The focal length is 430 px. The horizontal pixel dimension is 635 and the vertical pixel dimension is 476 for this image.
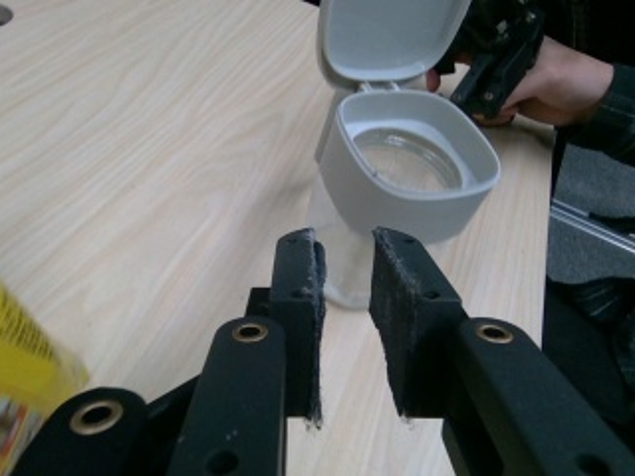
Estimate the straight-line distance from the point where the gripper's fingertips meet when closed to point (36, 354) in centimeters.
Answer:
10.8

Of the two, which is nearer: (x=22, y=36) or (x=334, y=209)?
(x=334, y=209)

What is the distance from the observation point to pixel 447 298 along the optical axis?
0.251 ft

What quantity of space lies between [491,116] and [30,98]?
0.347 m

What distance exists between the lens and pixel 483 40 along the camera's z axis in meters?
0.332

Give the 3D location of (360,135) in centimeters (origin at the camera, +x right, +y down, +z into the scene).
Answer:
(2.3, -5.4, 23.1)

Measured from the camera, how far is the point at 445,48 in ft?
0.760

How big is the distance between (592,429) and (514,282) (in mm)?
271

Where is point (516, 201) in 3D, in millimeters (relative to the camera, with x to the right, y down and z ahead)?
(165, -30, 359)

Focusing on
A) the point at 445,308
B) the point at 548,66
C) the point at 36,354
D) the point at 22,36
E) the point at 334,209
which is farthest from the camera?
the point at 22,36

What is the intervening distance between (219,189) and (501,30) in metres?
0.240

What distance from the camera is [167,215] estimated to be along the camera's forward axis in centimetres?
27.7

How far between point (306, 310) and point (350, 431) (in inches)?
6.51

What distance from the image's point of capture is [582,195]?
1469mm

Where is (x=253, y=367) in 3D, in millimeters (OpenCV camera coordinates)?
(-9, 19, 62)

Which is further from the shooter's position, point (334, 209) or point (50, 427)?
point (334, 209)

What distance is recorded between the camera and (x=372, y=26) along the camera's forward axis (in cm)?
21.2

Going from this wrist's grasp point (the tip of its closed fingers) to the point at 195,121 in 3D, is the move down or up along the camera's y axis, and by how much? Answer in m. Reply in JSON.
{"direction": "up", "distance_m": 0.099}

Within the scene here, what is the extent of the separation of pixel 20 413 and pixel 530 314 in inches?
11.06

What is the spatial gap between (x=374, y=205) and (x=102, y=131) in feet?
0.745

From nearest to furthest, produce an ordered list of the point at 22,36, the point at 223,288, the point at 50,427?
the point at 50,427 → the point at 223,288 → the point at 22,36

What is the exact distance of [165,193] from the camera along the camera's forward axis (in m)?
0.288

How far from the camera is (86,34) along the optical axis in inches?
15.11

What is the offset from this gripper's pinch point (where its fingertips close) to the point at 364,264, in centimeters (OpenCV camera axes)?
(1.8, 0.7, 12.0)

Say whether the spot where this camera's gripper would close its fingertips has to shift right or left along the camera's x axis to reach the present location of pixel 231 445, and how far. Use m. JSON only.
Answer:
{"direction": "left", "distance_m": 0.017}

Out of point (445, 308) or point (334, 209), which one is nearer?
point (445, 308)

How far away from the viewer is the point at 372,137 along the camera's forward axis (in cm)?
23.5
